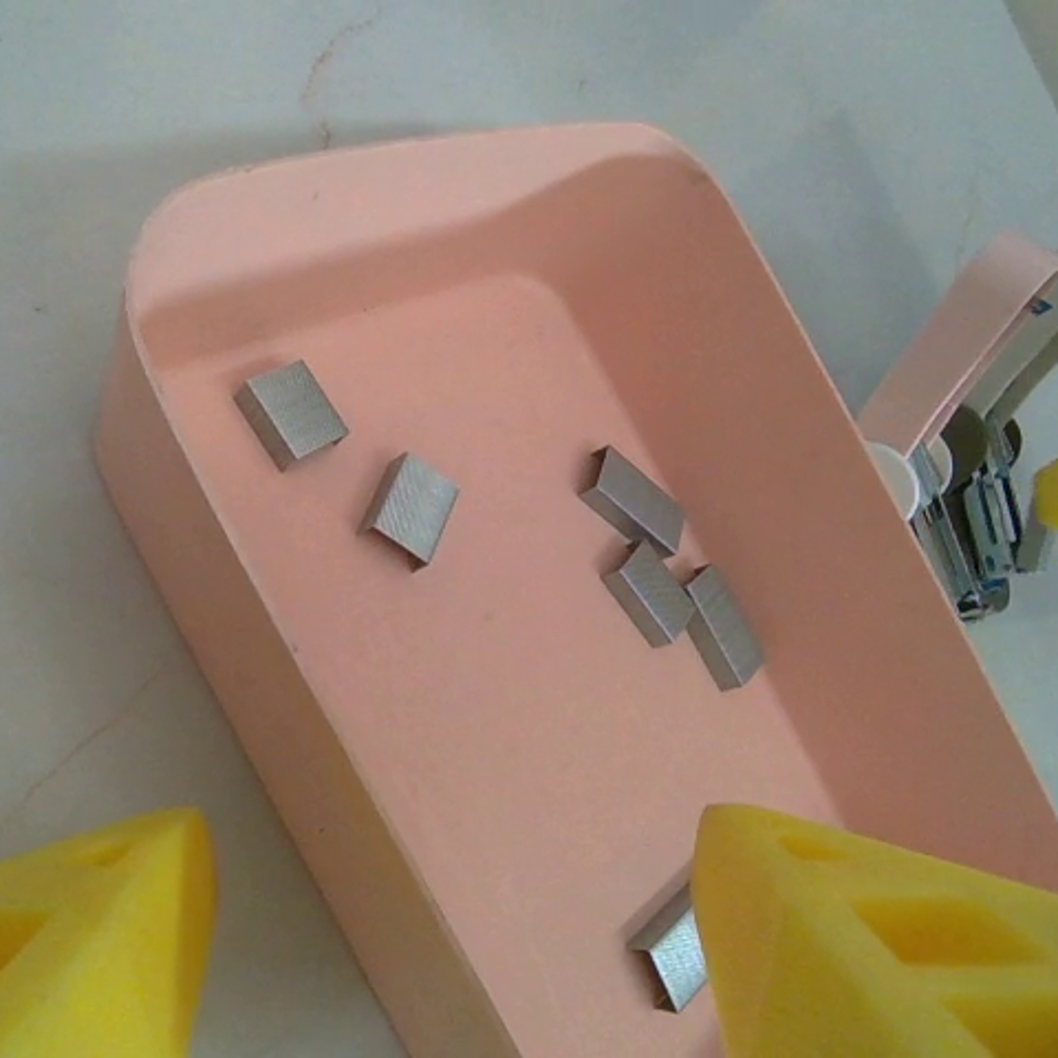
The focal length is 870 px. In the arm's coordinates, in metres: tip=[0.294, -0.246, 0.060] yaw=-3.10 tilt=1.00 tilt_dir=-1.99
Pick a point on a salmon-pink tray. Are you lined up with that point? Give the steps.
Salmon-pink tray: at (463, 774)
Where the gripper would land if lowered straight down: (387, 856)
Error right in the image ≈ 0.032 m
Error up in the image ≈ 0.015 m
Image right, in the arm's axes = (cos(yaw), sin(yaw)) = (cos(-3.10), sin(-3.10)) = (-0.999, -0.042)
Image up, in the arm's axes = (-sin(yaw), cos(yaw)) = (0.042, -0.999)
Move = error right × image right + error up × image up = 0.032 × (-0.999, -0.042) + 0.015 × (0.042, -0.999) = (-0.031, -0.016) m
Target = tip + move = (0.294, -0.246) + (-0.031, -0.016) = (0.263, -0.262) m
Distance to move = √((-0.031)² + (-0.016)²) = 0.035 m
Lined up (within 0.02 m)? 0.035 ≥ 0.02, so no
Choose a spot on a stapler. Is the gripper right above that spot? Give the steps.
Stapler: at (999, 441)
Where the gripper would land if lowered straight down: (387, 856)
Error right in the image ≈ 0.207 m
Error up in the image ≈ 0.118 m
Image right, in the arm's axes = (cos(yaw), sin(yaw)) = (cos(-3.10), sin(-3.10)) = (-0.999, -0.042)
Image up, in the arm's axes = (-sin(yaw), cos(yaw)) = (0.042, -0.999)
Move = error right × image right + error up × image up = 0.207 × (-0.999, -0.042) + 0.118 × (0.042, -0.999) = (-0.202, -0.127) m
Target = tip + move = (0.294, -0.246) + (-0.202, -0.127) = (0.092, -0.373) m
Distance to move = √((-0.202)² + (-0.127)²) = 0.239 m
Lined up (within 0.02 m)? 0.239 ≥ 0.02, so no
